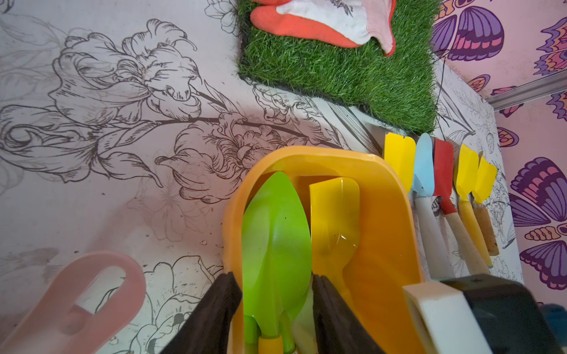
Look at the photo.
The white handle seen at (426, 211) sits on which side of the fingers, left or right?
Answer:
Confirmed: right.
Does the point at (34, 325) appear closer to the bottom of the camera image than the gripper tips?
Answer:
Yes.
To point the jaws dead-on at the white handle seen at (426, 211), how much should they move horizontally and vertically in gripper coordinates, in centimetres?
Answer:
Move 21.5 centimetres right and 8.5 centimetres down.
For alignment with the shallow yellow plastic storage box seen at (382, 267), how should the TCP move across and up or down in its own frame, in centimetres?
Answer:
Shift 9.4 centimetres right and 5.9 centimetres down.
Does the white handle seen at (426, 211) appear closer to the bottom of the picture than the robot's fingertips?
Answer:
No.
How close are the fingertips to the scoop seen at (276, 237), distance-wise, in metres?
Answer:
0.031 metres in a straight line.
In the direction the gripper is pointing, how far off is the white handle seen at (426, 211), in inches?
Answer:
Close to 6.6 inches.
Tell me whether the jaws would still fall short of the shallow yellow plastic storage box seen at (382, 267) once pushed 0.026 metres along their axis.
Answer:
yes
